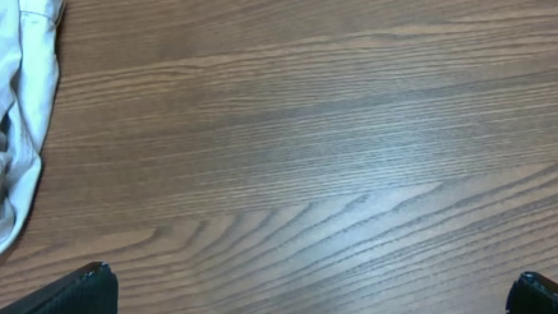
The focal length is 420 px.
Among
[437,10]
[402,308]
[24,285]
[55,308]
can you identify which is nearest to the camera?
[55,308]

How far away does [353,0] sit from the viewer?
418mm

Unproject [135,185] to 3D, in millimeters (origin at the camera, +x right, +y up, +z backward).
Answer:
(-126, -25, -381)

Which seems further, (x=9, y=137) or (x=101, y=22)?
(x=101, y=22)

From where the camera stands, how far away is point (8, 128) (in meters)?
0.39

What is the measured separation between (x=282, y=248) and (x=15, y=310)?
0.29 metres

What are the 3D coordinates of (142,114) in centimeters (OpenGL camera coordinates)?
(-12.7, 4.1, -40.1)

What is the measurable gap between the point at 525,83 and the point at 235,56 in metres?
0.28

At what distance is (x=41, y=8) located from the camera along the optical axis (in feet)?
1.31

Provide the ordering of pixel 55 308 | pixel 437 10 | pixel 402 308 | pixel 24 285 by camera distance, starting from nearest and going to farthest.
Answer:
pixel 55 308 < pixel 402 308 < pixel 24 285 < pixel 437 10

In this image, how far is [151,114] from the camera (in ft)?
1.31

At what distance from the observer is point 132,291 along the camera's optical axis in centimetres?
35.5

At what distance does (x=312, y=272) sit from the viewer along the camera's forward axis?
1.133ft

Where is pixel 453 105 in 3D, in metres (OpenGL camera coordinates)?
(0.165, 0.049, -0.376)

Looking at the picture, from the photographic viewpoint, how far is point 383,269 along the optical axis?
0.34m

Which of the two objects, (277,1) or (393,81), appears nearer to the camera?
(393,81)

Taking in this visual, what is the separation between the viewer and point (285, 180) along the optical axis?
0.37 meters

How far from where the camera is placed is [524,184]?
0.35 m

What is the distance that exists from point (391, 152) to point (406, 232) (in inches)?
2.84

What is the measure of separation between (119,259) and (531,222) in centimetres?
35.2

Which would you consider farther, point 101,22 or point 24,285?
point 101,22

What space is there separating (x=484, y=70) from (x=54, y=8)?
16.60 inches

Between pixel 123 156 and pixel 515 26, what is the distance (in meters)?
0.40
